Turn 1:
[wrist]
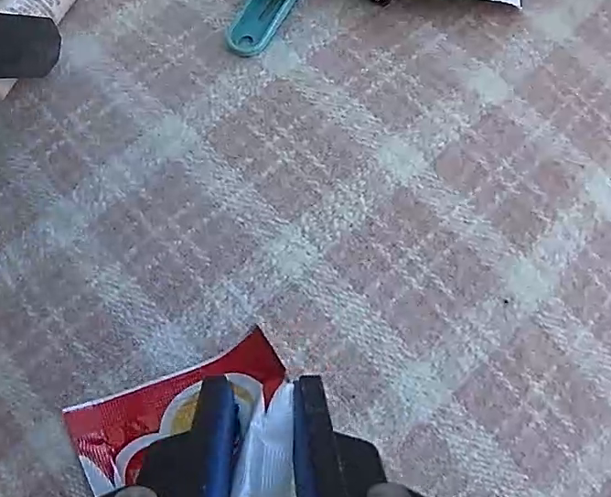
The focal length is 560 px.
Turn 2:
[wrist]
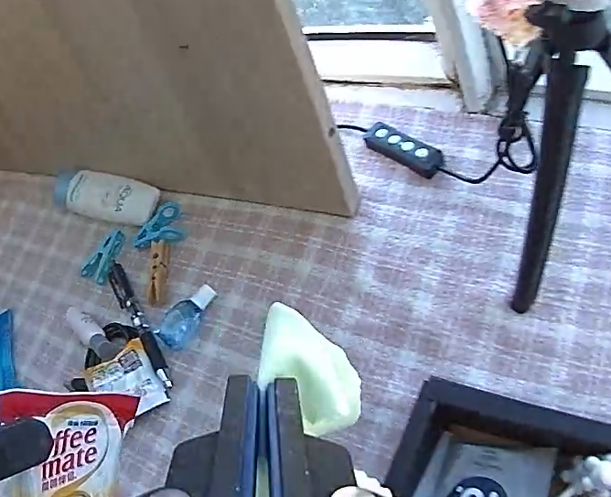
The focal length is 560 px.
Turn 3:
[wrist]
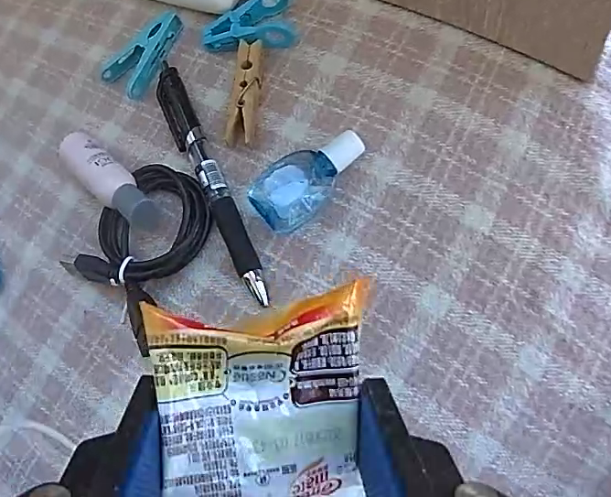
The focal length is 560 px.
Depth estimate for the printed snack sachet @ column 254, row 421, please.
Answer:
11.1 centimeters
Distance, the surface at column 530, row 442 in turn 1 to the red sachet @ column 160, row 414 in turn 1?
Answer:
9.2 centimeters
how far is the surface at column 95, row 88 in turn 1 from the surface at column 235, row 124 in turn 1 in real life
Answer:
4.6 centimeters
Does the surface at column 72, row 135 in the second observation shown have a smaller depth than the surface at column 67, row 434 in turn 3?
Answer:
no
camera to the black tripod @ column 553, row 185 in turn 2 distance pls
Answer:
27.4 centimeters
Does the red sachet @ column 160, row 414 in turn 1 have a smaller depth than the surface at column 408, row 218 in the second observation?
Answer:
yes
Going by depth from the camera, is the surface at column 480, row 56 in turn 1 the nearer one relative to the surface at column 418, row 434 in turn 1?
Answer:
no
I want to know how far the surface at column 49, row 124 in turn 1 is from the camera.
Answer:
15.3 centimeters
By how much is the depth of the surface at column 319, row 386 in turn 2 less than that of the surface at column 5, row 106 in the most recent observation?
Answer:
17.2 centimeters
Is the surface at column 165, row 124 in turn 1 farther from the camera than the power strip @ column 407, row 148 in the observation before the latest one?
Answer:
no
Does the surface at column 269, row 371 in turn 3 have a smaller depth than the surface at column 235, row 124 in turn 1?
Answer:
yes
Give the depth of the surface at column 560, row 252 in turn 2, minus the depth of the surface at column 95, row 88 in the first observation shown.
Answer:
18.2 centimeters
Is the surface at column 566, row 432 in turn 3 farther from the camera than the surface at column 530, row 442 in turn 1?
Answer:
yes
